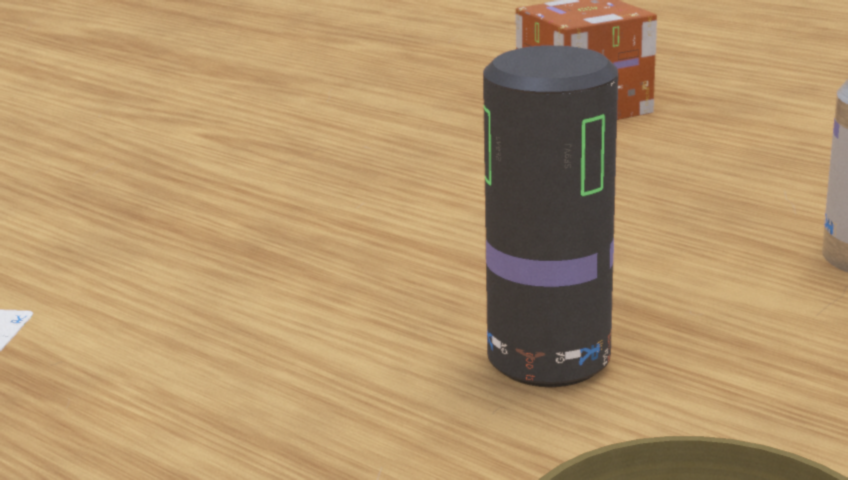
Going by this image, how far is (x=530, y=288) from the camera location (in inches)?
21.54

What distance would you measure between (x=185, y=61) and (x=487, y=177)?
539 millimetres

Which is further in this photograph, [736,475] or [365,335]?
[365,335]

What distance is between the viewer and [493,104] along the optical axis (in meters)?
0.53

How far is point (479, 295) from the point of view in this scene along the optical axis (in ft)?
2.13

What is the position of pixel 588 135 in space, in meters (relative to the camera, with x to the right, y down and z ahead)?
(0.063, -0.040, 0.522)

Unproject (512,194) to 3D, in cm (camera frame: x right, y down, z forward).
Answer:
(3.5, -1.8, 53.5)

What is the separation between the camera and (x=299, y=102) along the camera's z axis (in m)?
0.93

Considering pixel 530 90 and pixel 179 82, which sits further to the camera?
pixel 179 82

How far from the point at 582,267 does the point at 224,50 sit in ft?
1.90

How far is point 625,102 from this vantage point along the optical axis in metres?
0.87

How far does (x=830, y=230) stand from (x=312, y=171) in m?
0.30

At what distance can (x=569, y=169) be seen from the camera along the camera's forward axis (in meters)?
0.53

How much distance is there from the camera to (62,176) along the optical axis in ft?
2.67

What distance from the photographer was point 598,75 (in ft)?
1.71

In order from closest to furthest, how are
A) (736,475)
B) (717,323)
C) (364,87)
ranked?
(736,475) < (717,323) < (364,87)

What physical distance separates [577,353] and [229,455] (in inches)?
5.77
